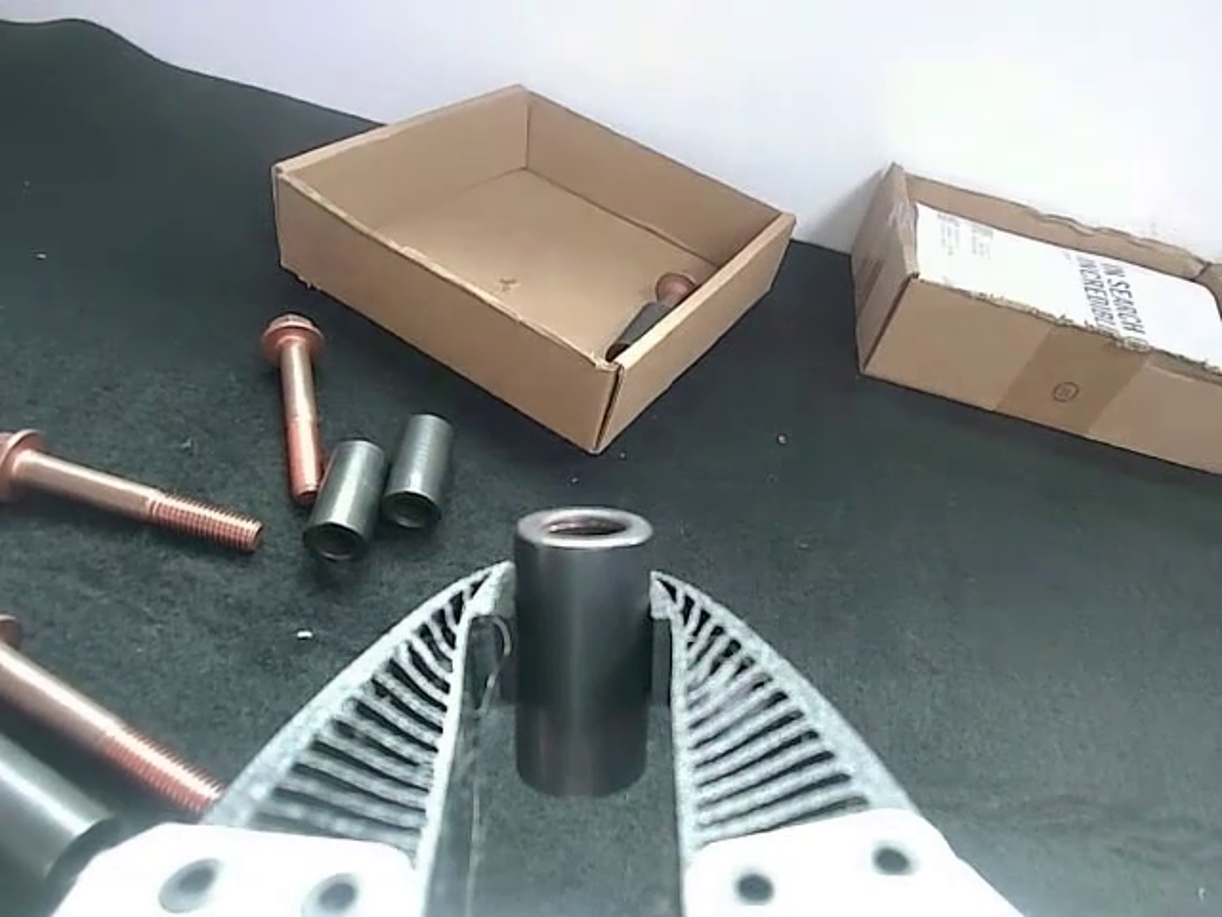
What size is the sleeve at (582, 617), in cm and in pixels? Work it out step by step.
Physical size ≈ 4.0 cm
Opposite edges: (582, 507), (582, 797)
Apparent size = 797 − 507 = 290 px
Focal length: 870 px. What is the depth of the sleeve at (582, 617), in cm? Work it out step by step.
Depth = focal length × physical size / apparent size = 870 × 4.0 / 290 = 12.0 cm
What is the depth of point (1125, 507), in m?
0.344
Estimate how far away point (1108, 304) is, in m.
0.368
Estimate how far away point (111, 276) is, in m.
0.316
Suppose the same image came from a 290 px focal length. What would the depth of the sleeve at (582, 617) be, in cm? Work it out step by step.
Depth = focal length × physical size / apparent size = 290 × 4.0 / 290 = 4.0 cm
